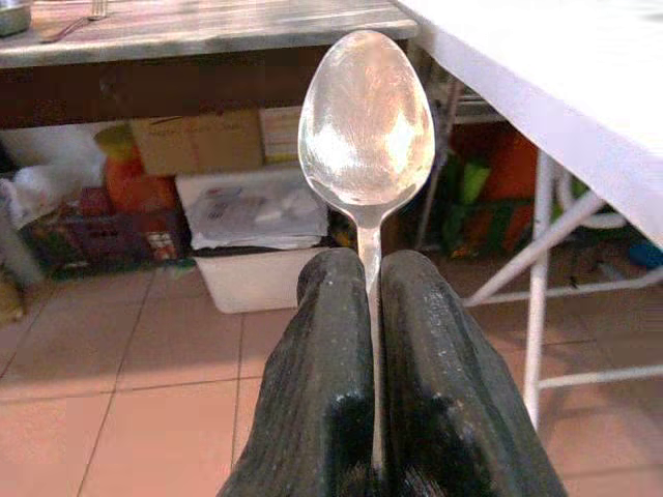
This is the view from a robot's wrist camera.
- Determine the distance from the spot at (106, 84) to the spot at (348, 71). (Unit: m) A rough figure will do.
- The spot at (106, 84) and the spot at (348, 71) sit about 0.50 meters from each other.
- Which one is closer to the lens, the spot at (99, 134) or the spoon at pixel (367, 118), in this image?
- Of the spot at (99, 134) and the spoon at pixel (367, 118), the shallower in depth is the spoon at pixel (367, 118).
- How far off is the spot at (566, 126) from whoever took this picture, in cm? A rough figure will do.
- The spot at (566, 126) lies at roughly 28 centimeters from the camera.
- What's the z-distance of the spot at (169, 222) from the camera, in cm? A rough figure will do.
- The depth of the spot at (169, 222) is 120 centimeters.
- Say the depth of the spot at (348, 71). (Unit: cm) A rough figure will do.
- The range from the camera to the spot at (348, 71) is 13 centimeters.
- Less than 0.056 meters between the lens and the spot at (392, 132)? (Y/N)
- N
